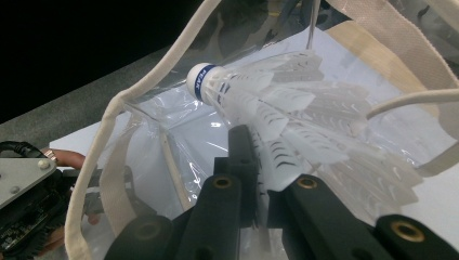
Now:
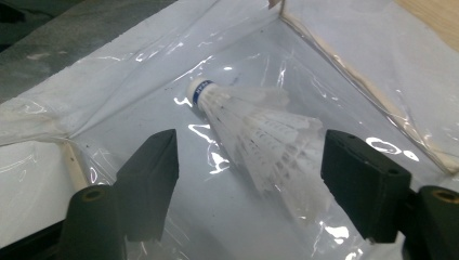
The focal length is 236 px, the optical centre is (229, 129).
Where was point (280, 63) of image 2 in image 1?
hidden
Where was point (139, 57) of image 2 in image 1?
hidden
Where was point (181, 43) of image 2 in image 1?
hidden
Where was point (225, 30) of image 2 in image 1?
hidden
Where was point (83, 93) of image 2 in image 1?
[175, 107]
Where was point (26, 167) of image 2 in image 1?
[137, 143]
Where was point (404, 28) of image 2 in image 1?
[385, 92]
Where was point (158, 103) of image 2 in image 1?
[219, 118]
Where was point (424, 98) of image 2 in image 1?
[392, 136]
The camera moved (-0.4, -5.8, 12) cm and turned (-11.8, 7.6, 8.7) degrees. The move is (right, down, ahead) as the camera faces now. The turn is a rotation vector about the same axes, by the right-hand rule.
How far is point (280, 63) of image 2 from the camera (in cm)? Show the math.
In image 1: hidden, so can't triangulate
Depth ~ 22.1 cm
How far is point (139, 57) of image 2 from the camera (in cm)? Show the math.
In image 1: hidden, so can't triangulate
Depth ~ 23.4 cm
